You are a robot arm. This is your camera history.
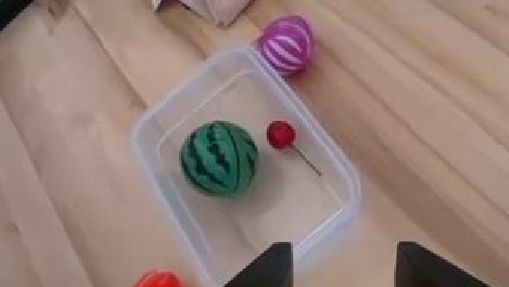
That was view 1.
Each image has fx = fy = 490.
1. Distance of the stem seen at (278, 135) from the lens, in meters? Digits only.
0.407
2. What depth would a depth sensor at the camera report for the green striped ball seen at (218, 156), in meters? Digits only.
0.373
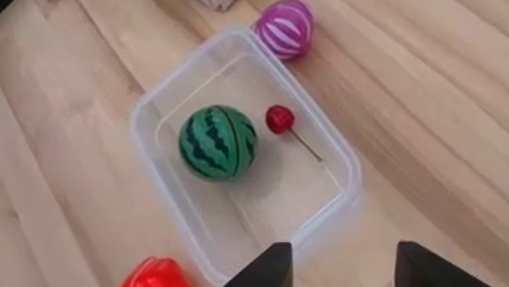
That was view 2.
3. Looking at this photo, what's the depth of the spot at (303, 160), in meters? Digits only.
0.398
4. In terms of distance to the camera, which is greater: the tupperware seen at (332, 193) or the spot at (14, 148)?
spot at (14, 148)
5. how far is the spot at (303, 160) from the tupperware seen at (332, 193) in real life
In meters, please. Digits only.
0.039
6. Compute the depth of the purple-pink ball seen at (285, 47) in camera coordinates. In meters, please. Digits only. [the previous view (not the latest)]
0.412
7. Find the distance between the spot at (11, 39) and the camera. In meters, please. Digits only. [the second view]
0.627
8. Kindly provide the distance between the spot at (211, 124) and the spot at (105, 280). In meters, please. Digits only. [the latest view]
0.178
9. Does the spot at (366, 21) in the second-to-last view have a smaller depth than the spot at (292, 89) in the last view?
no
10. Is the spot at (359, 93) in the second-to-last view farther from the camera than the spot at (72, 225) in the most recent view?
no
